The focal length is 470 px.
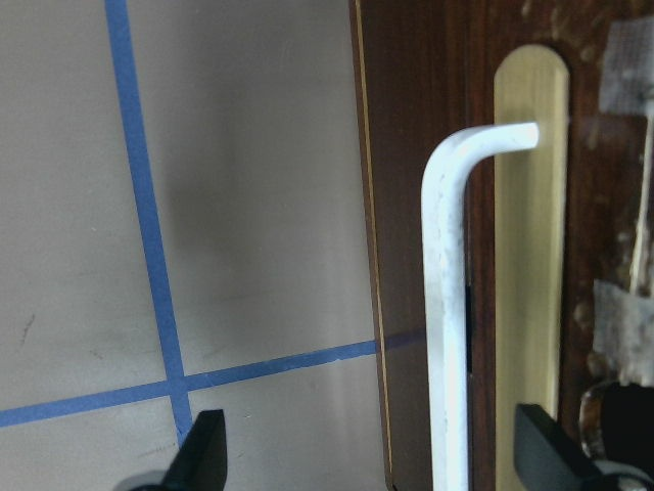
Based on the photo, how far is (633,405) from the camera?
12.5 centimetres

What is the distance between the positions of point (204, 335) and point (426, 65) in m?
0.192

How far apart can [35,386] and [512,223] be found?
262 millimetres

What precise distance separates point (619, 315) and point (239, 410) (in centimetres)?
24.1

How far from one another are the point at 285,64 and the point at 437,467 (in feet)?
0.697

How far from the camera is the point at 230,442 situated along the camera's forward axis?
304mm

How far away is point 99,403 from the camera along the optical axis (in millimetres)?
274

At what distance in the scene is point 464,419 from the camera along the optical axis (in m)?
0.150

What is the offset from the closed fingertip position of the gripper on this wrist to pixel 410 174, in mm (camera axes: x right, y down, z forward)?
(26, -93, 67)

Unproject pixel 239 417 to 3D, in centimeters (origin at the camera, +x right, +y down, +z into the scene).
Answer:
(-5.7, 10.8, 30.2)

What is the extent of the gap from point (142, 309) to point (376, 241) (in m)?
0.142

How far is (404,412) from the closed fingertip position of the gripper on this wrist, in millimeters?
143

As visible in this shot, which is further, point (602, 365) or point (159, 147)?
point (159, 147)

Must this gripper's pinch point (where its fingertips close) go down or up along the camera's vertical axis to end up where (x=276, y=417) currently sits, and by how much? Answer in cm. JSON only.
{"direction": "down", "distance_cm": 5.4}

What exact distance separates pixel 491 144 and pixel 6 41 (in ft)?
0.752

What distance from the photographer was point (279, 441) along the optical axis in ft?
1.030

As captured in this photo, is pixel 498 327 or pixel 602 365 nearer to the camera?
pixel 602 365

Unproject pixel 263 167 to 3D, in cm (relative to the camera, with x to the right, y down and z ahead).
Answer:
(-3.8, -4.6, 27.1)

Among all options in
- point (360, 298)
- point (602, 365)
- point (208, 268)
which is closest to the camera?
point (602, 365)

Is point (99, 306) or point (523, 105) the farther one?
point (99, 306)

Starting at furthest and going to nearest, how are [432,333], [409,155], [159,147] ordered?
[159,147] > [409,155] > [432,333]

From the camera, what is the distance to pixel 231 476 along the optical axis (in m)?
0.309

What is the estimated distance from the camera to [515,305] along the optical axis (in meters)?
0.155

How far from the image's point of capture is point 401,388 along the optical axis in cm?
29.1

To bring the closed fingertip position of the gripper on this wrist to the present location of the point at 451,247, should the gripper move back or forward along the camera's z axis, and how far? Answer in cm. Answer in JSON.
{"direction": "back", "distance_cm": 2.5}

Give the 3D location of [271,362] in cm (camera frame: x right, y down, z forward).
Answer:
(-3.7, 7.3, 30.0)

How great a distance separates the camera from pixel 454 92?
17.8 cm
